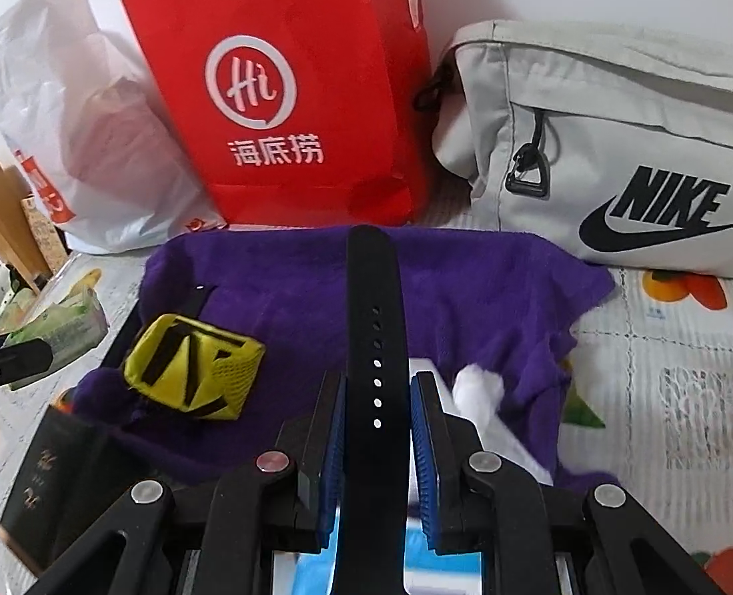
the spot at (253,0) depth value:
9.0 inches.
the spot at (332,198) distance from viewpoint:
13.9 inches.
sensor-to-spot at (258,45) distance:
10.1 inches.
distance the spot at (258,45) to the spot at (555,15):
10.3 inches.
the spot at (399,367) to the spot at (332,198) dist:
10.1 inches.
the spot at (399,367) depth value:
4.8 inches.
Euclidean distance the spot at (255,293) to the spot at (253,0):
9.4 inches.
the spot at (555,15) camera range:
10.9 inches.
